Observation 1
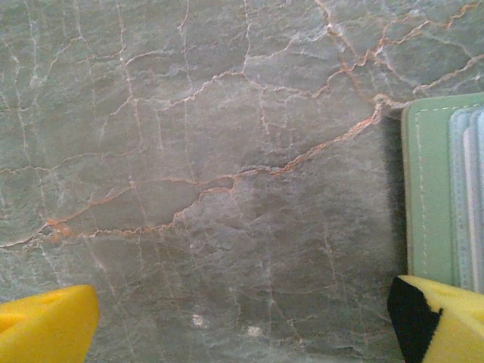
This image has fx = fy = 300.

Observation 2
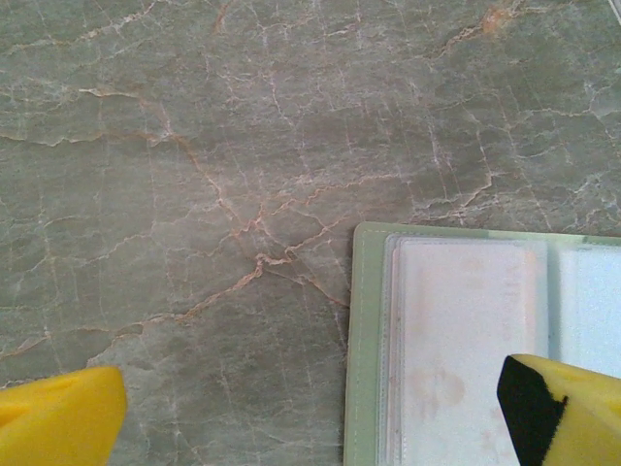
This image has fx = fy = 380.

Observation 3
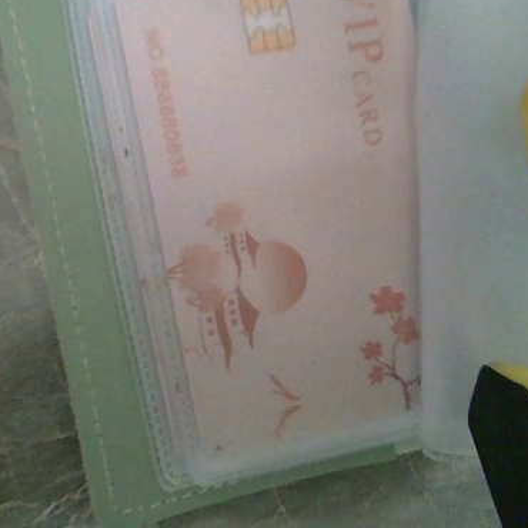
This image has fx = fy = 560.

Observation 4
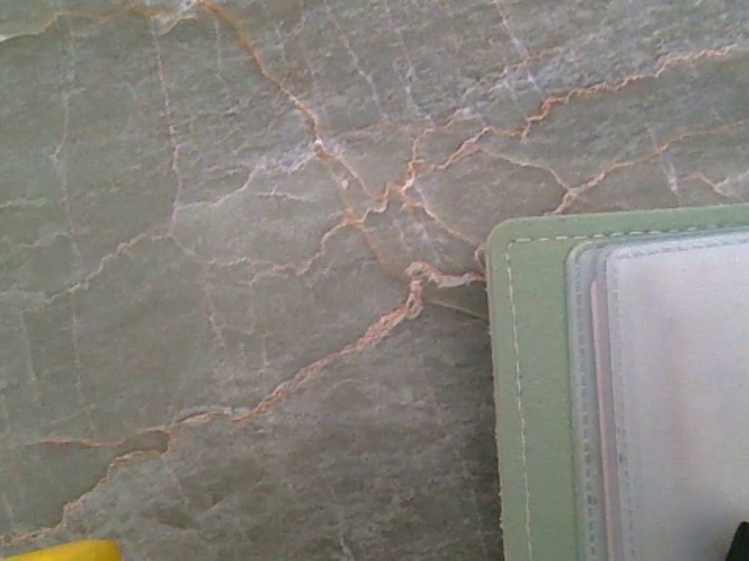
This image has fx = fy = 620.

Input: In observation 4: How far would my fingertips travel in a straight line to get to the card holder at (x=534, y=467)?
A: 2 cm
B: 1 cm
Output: A
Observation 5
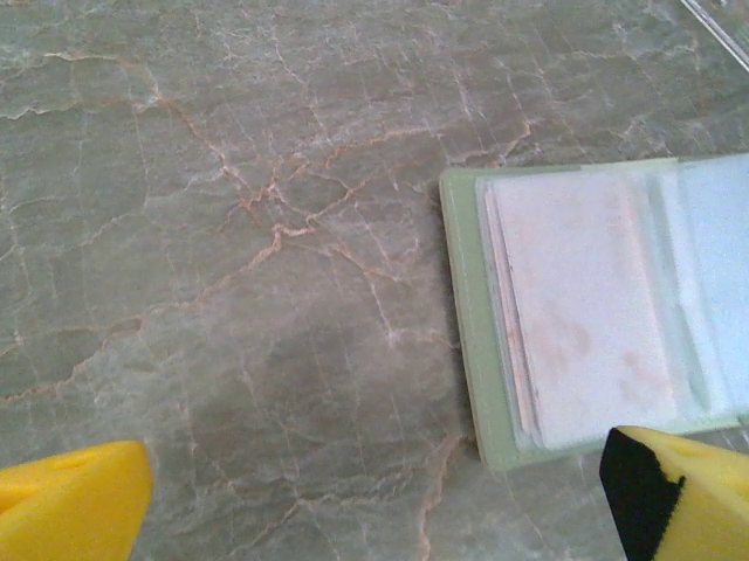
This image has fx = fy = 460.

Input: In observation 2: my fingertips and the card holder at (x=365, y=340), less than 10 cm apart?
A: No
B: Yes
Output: B
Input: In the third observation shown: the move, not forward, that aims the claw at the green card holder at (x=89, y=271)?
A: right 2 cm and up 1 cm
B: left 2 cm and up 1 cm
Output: B
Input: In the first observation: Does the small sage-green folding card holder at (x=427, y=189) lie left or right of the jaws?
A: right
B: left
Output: A
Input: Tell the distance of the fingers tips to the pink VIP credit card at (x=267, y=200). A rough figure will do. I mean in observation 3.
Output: 4 cm
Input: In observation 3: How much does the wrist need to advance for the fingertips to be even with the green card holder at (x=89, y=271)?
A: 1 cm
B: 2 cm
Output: B
